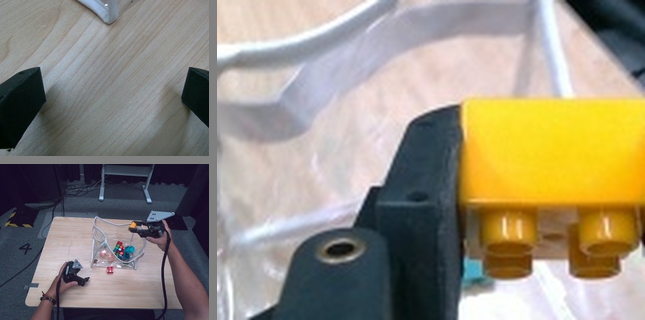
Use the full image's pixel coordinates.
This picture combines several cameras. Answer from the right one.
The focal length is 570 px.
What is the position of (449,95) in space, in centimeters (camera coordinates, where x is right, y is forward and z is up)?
(1.7, 48.6, 5.5)

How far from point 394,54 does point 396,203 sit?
23.0cm

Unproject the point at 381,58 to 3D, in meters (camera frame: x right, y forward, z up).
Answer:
(-0.024, 0.287, 0.051)

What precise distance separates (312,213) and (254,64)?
0.209 metres

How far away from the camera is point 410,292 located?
0.244 ft

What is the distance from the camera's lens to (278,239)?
14.98 inches

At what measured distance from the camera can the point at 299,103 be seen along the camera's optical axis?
243mm

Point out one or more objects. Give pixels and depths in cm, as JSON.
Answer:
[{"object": "yellow-orange brick", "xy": [559, 153], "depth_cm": 8.8}]

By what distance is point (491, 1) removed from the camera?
0.292 metres

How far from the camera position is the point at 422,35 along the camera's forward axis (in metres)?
0.301

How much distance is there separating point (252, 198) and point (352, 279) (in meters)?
0.354

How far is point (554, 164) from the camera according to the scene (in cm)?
8.7

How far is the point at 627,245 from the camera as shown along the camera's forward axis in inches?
3.31

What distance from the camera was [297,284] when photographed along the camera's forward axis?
0.213ft

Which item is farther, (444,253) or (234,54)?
(234,54)

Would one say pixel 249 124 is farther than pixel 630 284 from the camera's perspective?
No

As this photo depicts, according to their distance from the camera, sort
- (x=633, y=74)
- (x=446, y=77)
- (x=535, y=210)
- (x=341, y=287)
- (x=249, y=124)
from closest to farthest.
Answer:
1. (x=341, y=287)
2. (x=535, y=210)
3. (x=249, y=124)
4. (x=446, y=77)
5. (x=633, y=74)
